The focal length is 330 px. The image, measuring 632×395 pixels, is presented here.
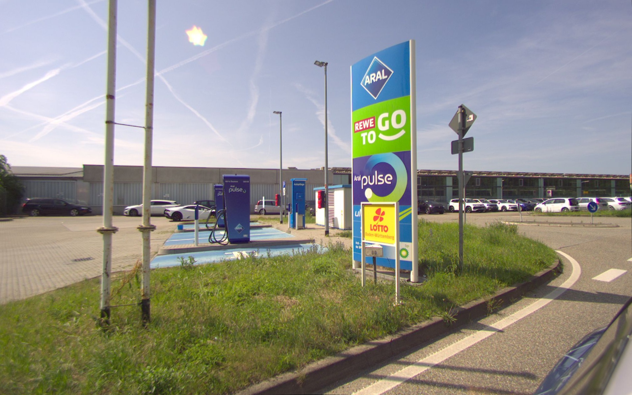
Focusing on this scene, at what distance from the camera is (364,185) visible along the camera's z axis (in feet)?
19.7

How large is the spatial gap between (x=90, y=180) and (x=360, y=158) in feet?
106

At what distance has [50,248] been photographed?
11706 millimetres

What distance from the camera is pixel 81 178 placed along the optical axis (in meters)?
30.1

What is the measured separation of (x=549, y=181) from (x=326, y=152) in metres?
56.6

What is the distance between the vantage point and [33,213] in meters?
26.8

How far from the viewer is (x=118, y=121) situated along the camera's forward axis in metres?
3.29

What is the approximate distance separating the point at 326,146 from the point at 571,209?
2820 centimetres

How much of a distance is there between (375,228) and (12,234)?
18.8 meters

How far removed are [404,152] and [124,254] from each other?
357 inches

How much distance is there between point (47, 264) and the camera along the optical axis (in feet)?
29.2

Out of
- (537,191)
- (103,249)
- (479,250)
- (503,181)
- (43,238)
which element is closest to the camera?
(479,250)

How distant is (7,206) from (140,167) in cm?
1075

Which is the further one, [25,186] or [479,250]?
[25,186]

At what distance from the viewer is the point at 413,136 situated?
5323 millimetres

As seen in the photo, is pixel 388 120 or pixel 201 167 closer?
pixel 388 120

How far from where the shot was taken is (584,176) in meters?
48.7

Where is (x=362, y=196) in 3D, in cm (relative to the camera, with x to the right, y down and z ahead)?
(94, 4, 606)

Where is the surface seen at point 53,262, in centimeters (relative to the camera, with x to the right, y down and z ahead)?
(-728, 188, 921)

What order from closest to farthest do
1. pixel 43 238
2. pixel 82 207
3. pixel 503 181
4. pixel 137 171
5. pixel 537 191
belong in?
pixel 43 238, pixel 82 207, pixel 137 171, pixel 503 181, pixel 537 191

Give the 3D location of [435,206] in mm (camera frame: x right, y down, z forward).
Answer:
(13348, 1362, 35253)

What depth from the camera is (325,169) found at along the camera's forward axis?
11924 millimetres

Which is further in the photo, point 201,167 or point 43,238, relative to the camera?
point 201,167
